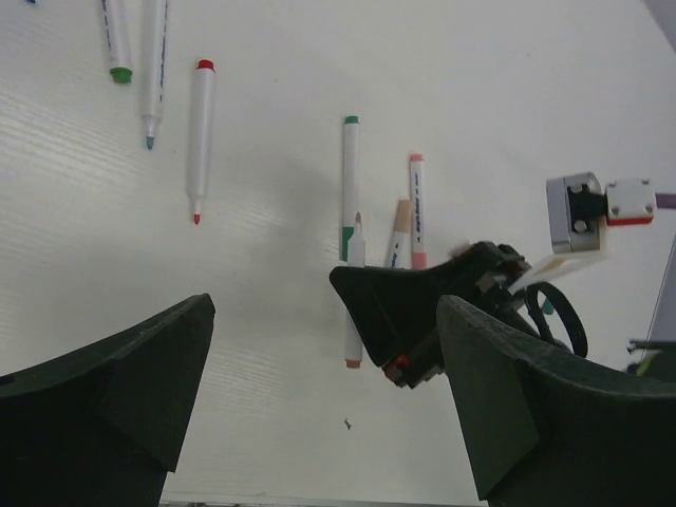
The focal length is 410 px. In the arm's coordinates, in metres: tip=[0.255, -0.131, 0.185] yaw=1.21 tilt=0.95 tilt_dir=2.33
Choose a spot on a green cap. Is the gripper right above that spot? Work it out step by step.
Green cap: pixel (120, 74)
Where the gripper would land: (209, 268)
Error right in the image ≈ -0.054 m
Error up in the image ≈ 0.126 m
Image right, in the arm's axes = (cos(yaw), sin(yaw)) = (cos(1.21), sin(1.21)) = (0.353, 0.936)
Image up, in the arm's axes = (-sin(yaw), cos(yaw)) = (-0.936, 0.353)
Move = error right * image right + error up * image up = -0.054 * (0.353, 0.936) + 0.126 * (-0.936, 0.353) = (-0.137, -0.006) m
Goal = tip + move = (0.255, -0.131) + (-0.137, -0.006) = (0.118, -0.137) m
Length of the move = sqrt((-0.137)^2 + (-0.006)^2) = 0.137 m
Lined up (within 0.02 m)? 0.137 >= 0.02, so no
